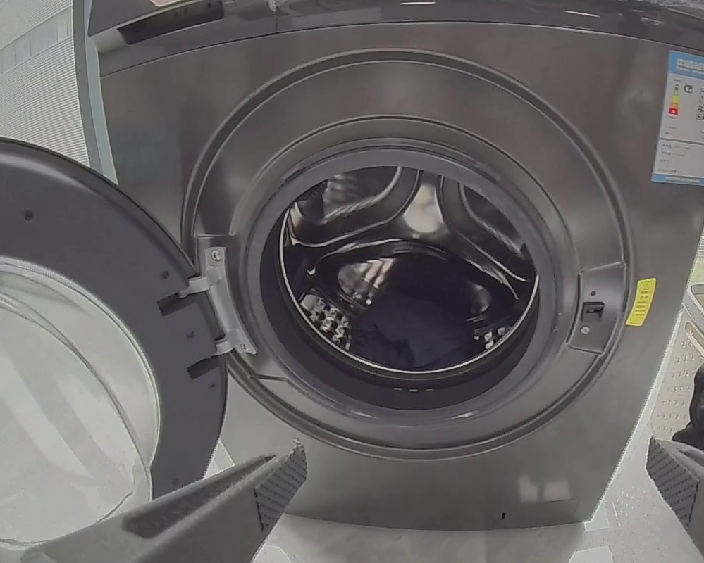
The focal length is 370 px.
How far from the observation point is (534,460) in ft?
1.377

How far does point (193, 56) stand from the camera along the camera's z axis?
11.41 inches

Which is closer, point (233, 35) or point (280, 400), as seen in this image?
point (233, 35)

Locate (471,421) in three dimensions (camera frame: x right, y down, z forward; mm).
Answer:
(137, 173, 416)

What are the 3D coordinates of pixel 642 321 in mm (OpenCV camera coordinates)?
(282, 44, 288)

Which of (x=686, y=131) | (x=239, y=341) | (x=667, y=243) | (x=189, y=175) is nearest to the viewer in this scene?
(x=686, y=131)

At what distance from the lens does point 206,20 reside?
27.2 cm

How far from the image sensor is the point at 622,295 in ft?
0.936

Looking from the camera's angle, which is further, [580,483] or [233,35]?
[580,483]

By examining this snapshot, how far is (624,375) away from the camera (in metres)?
0.324

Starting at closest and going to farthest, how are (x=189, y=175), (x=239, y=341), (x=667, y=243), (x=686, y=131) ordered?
(x=686, y=131)
(x=667, y=243)
(x=189, y=175)
(x=239, y=341)

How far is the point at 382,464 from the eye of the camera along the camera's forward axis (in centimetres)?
48.6

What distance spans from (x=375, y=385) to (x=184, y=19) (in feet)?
1.472

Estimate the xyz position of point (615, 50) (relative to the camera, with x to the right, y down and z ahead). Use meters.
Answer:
(0.183, -0.176, 0.193)

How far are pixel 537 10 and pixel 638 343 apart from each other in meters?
0.333

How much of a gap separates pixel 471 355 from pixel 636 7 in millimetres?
450

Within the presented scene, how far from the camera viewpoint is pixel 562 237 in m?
0.284

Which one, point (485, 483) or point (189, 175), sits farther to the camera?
point (485, 483)

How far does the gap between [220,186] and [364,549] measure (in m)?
0.606

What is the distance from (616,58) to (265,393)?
0.516 metres

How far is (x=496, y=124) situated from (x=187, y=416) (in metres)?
0.418

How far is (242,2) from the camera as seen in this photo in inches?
9.98

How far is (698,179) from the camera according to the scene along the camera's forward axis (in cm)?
21.2
